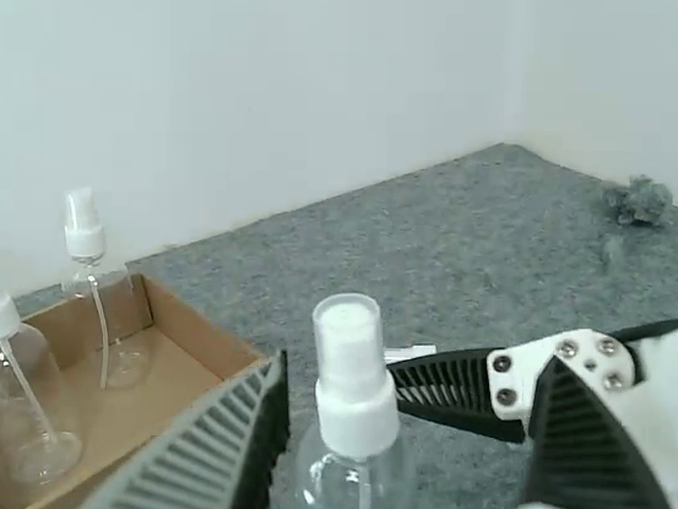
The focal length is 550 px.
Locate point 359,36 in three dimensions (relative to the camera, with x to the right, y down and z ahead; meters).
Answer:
(0.024, -0.247, 0.635)

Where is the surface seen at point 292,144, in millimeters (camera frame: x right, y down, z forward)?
(-53, -125, 634)

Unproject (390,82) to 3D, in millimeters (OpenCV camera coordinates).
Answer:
(64, -212, 691)

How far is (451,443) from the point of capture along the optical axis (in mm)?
358

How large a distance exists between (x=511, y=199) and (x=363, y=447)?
1.927ft

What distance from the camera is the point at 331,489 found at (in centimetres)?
17.8

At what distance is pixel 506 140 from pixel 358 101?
32.3 cm

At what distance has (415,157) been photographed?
772 mm

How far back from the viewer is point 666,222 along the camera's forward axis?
64.7 cm

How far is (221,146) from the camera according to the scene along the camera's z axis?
1.902ft

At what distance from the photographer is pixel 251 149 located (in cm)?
60.3

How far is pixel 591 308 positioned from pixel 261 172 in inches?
14.44

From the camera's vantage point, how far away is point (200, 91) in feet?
1.784

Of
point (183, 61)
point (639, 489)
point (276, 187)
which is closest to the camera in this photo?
point (639, 489)

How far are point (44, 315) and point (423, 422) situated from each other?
27.5cm

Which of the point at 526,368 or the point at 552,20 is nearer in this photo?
the point at 526,368

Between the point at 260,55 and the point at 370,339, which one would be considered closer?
the point at 370,339

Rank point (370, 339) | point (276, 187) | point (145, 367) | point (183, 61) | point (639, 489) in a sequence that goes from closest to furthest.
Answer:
point (639, 489), point (370, 339), point (145, 367), point (183, 61), point (276, 187)

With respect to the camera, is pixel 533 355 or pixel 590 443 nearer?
pixel 590 443

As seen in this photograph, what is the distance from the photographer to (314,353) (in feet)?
1.436

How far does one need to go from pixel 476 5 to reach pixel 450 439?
1.932ft

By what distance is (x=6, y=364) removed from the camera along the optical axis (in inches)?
11.66

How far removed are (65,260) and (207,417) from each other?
48.4 cm
